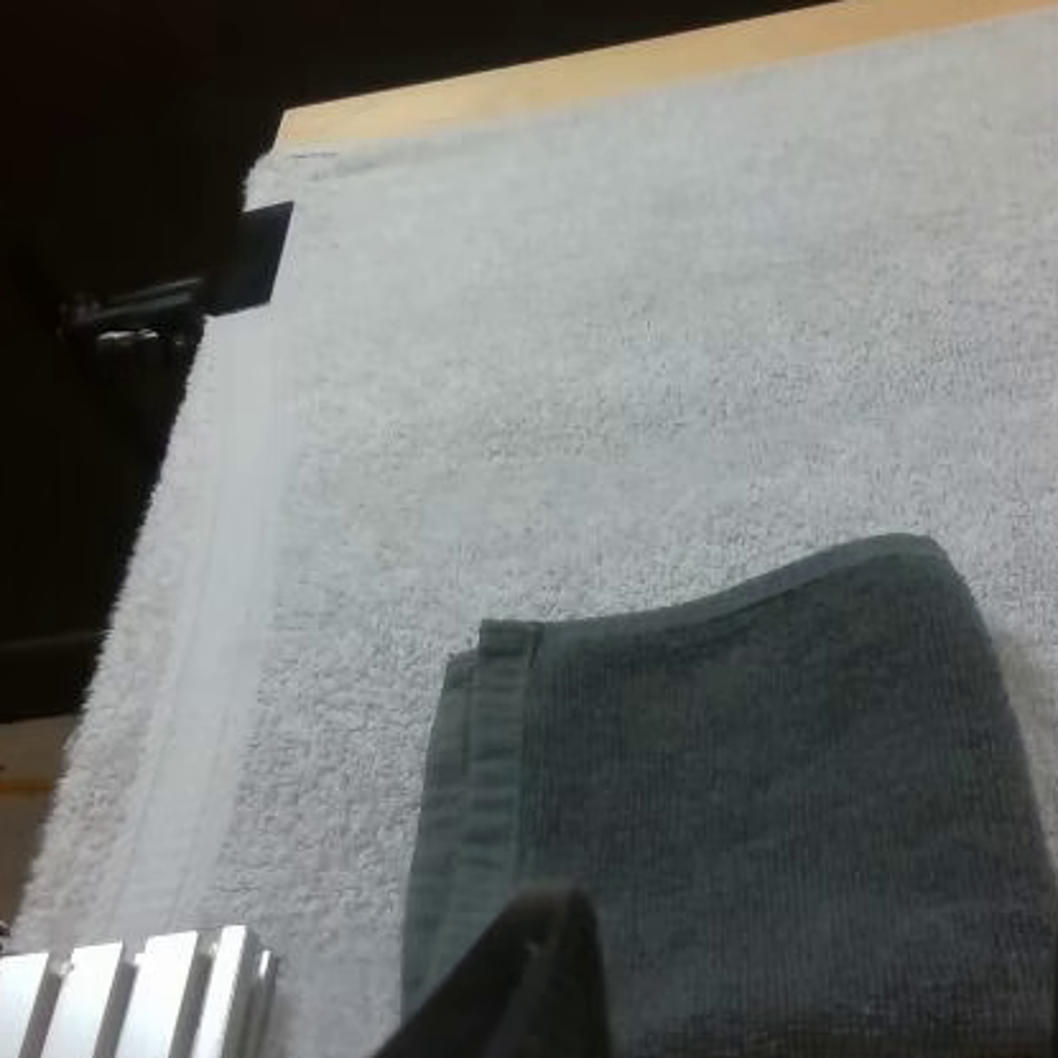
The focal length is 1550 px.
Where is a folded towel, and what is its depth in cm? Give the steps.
Pixel: (732, 819)
Opposite edges: (411, 881), (1031, 786)
Apparent size = √((1031 - 411)² + (881 - 786)²) = 627 px
True size ≈ 14.2 cm
Depth = focal length · true size / apparent size = 1550 · 14.2 / 627 = 35.1 cm
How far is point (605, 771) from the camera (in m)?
0.35
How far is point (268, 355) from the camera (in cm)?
50.7
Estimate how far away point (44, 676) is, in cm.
113.9
